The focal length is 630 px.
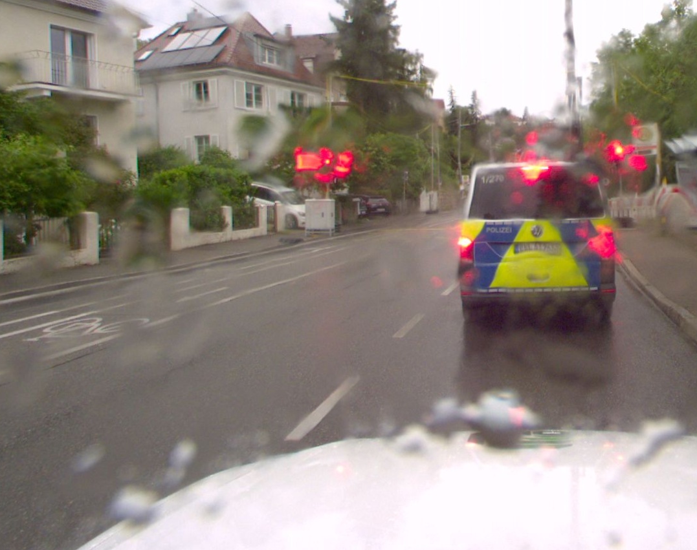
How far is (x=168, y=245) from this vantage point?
63.7 feet

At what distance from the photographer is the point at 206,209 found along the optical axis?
21.0 metres

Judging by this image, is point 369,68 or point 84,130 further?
point 369,68

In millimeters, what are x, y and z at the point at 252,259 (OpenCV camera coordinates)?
(-2206, -452, 16976)

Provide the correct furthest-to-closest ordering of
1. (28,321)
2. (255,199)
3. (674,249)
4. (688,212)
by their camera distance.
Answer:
1. (255,199)
2. (688,212)
3. (674,249)
4. (28,321)

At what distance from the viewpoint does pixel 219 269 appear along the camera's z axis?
49.3 ft

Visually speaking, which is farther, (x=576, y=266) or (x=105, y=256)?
(x=105, y=256)

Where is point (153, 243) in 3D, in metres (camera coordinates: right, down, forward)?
(-5.16, -0.98, 19.61)

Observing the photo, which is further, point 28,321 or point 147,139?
point 147,139

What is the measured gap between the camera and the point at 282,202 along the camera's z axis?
28411mm

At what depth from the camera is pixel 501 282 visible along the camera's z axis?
6970 millimetres

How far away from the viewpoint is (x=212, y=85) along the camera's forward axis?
3645 centimetres

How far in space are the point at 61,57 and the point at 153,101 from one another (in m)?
15.3

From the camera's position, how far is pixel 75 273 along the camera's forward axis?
1484cm

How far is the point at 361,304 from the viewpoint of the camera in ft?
30.6

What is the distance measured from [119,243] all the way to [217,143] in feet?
54.0

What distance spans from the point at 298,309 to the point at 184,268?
21.9ft

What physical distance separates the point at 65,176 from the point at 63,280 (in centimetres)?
322

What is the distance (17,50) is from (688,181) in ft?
72.3

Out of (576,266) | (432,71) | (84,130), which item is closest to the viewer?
(576,266)

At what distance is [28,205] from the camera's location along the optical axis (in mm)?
14993

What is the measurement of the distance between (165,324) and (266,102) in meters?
32.2

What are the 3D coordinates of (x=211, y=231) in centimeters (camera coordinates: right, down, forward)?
(-394, -142, 2104)
